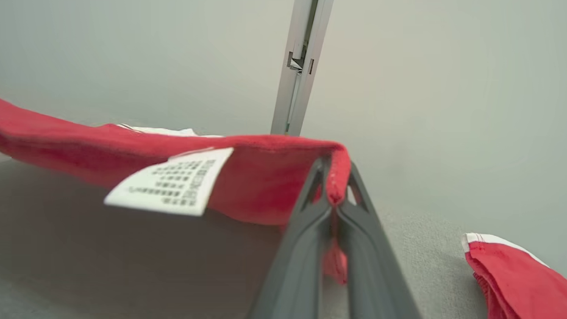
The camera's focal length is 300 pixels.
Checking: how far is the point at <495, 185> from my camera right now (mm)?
679 mm.
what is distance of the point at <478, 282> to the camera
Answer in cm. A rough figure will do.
32 cm.
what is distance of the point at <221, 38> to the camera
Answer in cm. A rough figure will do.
72 cm.
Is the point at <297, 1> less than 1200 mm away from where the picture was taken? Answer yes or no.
Yes.
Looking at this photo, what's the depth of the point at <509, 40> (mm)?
556 mm.
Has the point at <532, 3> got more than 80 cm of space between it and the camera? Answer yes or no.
No.
